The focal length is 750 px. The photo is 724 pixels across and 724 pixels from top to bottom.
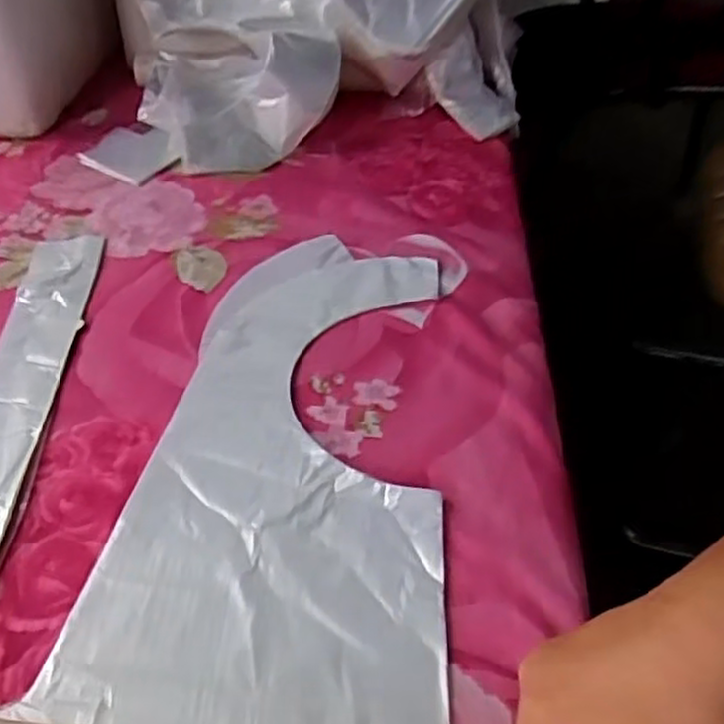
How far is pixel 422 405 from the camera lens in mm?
524

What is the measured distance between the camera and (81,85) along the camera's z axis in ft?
2.721

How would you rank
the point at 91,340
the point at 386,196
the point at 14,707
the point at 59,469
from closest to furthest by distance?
the point at 14,707 < the point at 59,469 < the point at 91,340 < the point at 386,196

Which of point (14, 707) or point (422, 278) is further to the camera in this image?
point (422, 278)

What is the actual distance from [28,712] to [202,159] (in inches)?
20.66

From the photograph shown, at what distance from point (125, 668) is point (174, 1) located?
0.677 metres

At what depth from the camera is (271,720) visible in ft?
1.171

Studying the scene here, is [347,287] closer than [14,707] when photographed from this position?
No

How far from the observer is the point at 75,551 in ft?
1.375

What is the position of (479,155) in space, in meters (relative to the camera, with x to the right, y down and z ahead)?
(0.113, -0.204, 0.790)

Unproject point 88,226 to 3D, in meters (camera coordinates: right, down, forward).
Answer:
(-0.247, -0.122, 0.663)

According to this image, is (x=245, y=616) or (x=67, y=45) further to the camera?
(x=67, y=45)

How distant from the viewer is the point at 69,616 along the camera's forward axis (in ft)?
1.260

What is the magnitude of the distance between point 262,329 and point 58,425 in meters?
0.167

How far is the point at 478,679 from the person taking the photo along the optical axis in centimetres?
38.4

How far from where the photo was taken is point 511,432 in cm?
51.3

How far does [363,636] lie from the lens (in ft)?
1.295

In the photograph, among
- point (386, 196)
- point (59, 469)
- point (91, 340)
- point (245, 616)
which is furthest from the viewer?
point (386, 196)

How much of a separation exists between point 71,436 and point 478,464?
269 mm

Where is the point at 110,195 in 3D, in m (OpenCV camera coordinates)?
(-0.239, -0.157, 0.700)

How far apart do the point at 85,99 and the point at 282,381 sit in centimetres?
49.9

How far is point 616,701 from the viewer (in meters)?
0.305

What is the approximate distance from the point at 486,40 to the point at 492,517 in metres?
0.667
